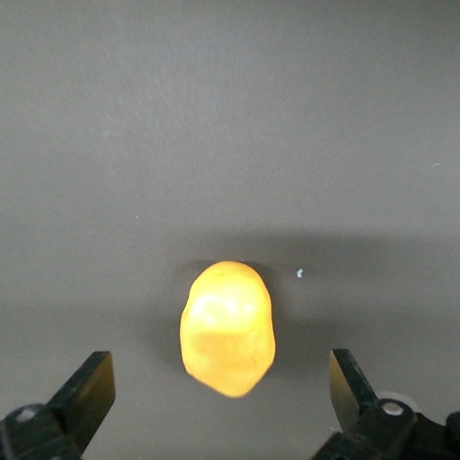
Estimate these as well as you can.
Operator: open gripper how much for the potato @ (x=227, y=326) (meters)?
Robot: About 0.060 m.
